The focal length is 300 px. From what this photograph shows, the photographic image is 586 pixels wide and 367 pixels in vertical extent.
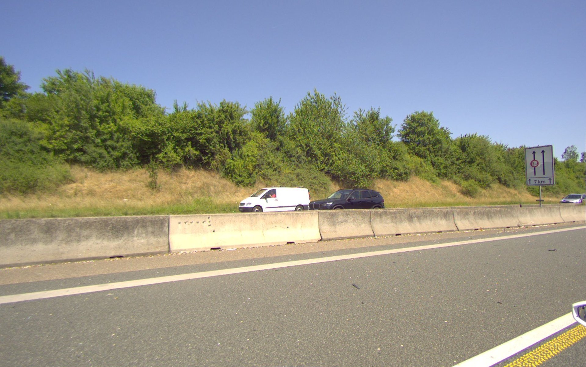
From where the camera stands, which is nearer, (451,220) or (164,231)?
(164,231)

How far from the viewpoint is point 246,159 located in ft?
109

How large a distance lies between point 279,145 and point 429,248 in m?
31.4

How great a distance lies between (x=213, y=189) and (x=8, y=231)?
2423 centimetres

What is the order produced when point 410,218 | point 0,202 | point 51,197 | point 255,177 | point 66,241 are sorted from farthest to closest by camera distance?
point 255,177, point 51,197, point 0,202, point 410,218, point 66,241

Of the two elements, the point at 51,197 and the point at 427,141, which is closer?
the point at 51,197

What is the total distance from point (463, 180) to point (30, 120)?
60.0 meters

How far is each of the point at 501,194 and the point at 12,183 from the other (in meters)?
69.4

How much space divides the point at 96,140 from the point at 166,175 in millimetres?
6456

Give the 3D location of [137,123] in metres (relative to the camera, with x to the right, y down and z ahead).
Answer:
(-14.82, -5.64, 28.30)

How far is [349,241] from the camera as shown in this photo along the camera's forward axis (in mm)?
8172

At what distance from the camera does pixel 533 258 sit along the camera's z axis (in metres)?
6.56

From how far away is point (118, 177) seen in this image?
26114 millimetres

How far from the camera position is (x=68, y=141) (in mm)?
25629

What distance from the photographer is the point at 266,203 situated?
20020 millimetres

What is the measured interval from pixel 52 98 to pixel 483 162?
226 feet

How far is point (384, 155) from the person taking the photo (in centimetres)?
4625

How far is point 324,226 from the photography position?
28.8ft

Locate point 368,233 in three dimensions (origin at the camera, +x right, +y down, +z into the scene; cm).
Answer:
(229, 142, 937)

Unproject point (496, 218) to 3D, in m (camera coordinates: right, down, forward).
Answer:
(8.34, 1.32, 12.47)

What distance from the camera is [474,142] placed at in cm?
6314

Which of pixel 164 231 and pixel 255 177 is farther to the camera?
pixel 255 177

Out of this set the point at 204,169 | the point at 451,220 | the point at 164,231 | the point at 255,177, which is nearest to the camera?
the point at 164,231
